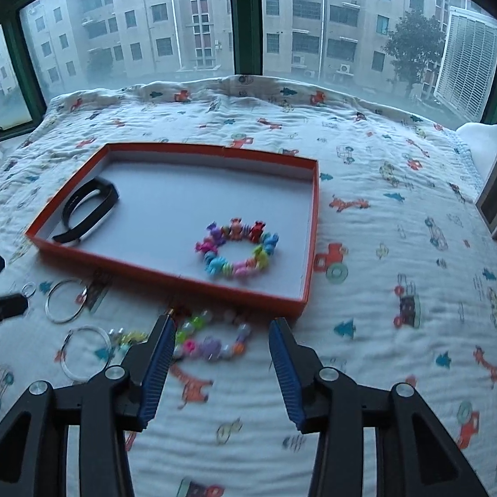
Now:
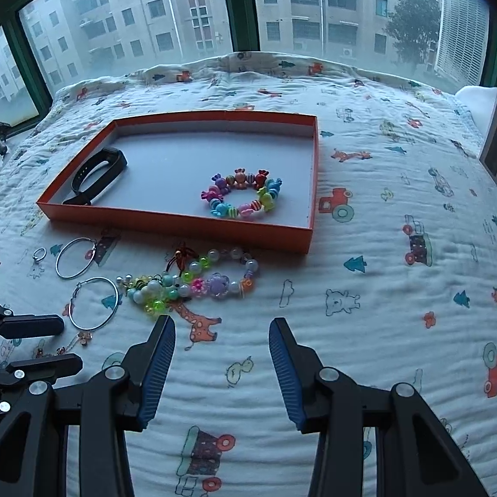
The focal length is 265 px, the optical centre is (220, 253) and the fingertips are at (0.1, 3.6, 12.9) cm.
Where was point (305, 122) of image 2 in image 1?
[305, 165]
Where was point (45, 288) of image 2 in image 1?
[36, 329]
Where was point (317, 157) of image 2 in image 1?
[315, 209]
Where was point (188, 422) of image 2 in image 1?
[181, 474]
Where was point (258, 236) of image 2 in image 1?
[252, 301]
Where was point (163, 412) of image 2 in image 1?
[157, 462]
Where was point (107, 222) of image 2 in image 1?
[98, 266]
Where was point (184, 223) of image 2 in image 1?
[178, 278]
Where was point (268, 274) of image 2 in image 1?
[260, 337]
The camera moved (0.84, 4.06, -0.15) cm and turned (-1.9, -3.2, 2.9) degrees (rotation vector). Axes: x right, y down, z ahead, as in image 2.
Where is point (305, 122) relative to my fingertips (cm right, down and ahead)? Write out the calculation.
Match in image 1: (305, 165)
Lens distortion: too large to triangulate
Estimated depth ≈ 28.2 cm
Right of the camera ≈ 10.4 cm
Down from the camera ≈ -15.9 cm
Offset = (right, down, depth) - fingertips = (10.4, -15.9, 28.2) - (0.1, 3.6, 12.9) = (10.3, -19.5, 15.3) cm
Between the fingers? no
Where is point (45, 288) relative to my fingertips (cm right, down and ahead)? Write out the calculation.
Match in image 1: (36, 329)
Lens distortion: too large to triangulate
Estimated depth ≈ 21.5 cm
Right of the camera ≈ -16.9 cm
Down from the camera ≈ 3.4 cm
Offset = (right, down, depth) - fingertips = (-16.9, 3.4, 21.5) - (0.1, 3.6, 12.9) = (-17.0, -0.2, 8.6) cm
Between the fingers? no
